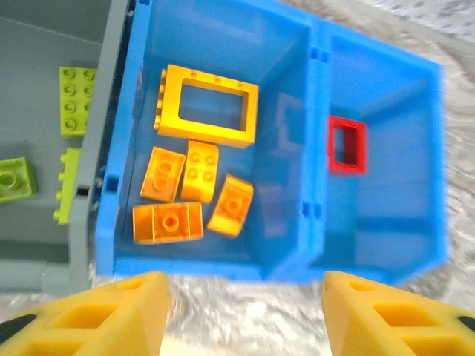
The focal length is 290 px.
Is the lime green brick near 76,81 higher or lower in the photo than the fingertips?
higher
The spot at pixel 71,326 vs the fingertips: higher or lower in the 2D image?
lower
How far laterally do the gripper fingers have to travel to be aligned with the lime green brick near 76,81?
left: 15.4 centimetres
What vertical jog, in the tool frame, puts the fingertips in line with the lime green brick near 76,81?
up: 3.8 centimetres
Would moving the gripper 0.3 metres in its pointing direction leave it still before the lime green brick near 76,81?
no
